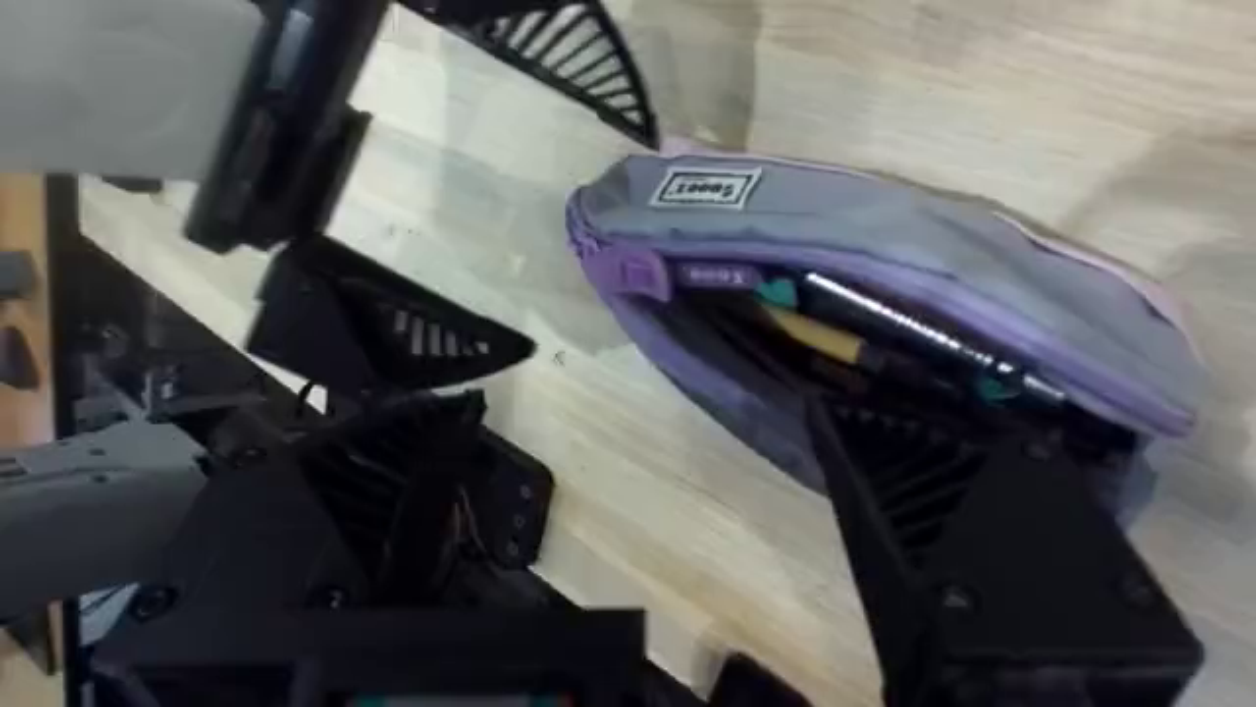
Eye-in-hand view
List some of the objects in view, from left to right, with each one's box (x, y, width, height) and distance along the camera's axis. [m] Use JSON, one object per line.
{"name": "gray purple pencil case", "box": [567, 155, 638, 346], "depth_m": 0.190}
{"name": "yellow pencil", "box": [759, 302, 106, 63], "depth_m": 0.257}
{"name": "black pen", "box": [805, 273, 263, 132], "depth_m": 0.234}

